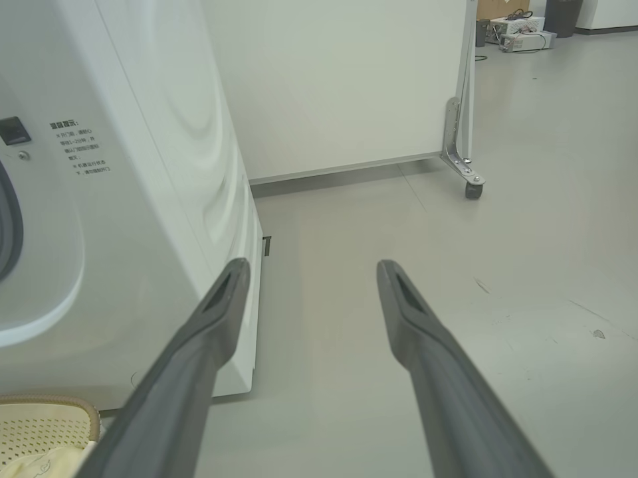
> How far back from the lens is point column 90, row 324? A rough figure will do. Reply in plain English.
Approximately 0.37 metres.
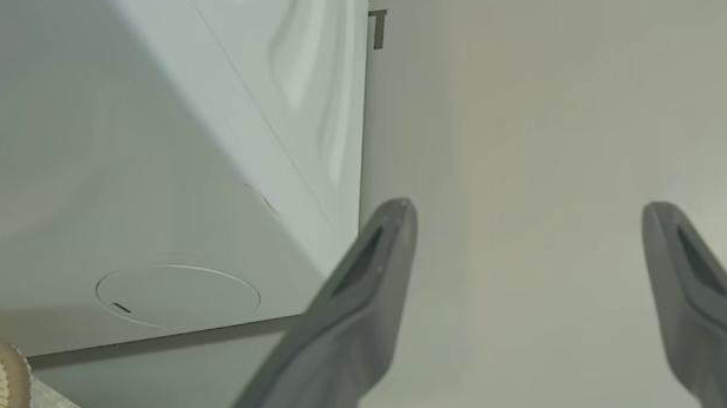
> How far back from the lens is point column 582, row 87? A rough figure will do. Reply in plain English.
Approximately 0.62 metres.
